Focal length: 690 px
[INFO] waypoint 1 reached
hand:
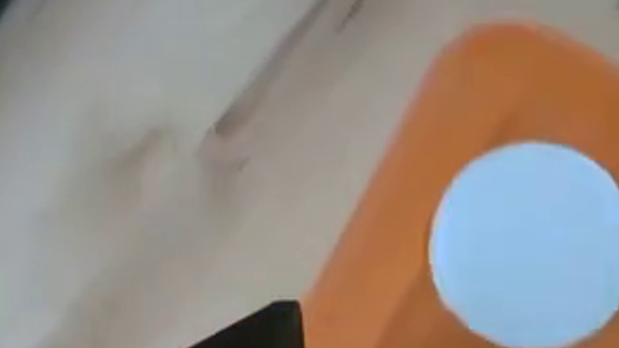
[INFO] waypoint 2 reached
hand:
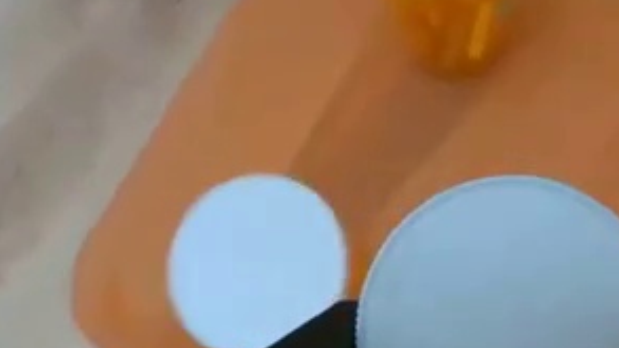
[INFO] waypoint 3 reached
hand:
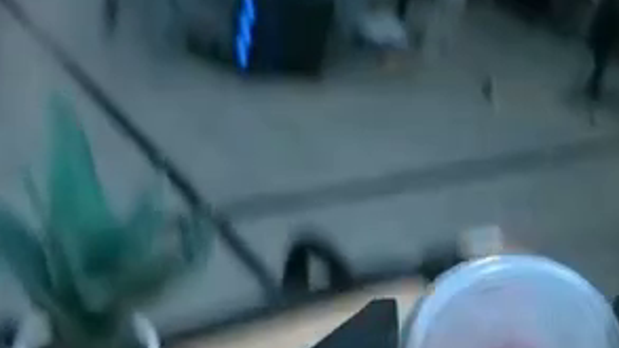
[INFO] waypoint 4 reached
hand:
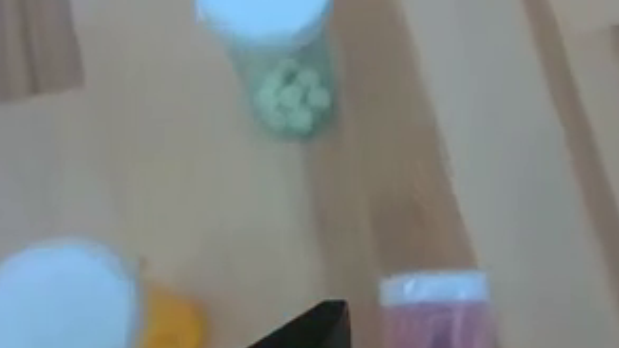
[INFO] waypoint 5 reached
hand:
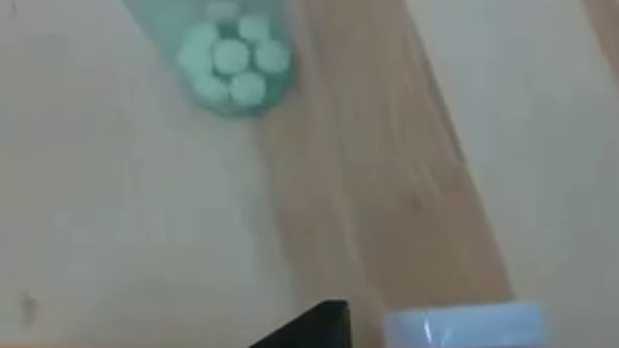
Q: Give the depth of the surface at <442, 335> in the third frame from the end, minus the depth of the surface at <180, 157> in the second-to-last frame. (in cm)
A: -9.8 centimeters.
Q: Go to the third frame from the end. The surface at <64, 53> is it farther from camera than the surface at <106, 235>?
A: Yep.
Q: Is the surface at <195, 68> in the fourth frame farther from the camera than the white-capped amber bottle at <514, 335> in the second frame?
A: Yep.
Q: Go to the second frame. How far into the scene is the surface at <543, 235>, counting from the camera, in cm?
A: 9.0 centimeters.
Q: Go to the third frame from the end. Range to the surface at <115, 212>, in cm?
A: 52.2 centimeters.
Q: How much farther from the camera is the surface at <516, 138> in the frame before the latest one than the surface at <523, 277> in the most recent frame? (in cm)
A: 6.4 centimeters.
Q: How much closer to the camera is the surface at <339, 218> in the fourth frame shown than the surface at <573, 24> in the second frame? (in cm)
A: 4.7 centimeters.
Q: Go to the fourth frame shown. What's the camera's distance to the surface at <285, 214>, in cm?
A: 18.8 centimeters.
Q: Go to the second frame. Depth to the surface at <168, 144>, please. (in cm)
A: 26.7 centimeters.
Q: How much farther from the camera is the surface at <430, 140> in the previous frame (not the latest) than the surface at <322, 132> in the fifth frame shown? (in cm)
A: 5.4 centimeters.
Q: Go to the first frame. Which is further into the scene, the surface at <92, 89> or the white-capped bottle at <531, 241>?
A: The surface at <92, 89>.
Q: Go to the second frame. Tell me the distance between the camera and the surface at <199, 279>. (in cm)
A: 17.3 centimeters.
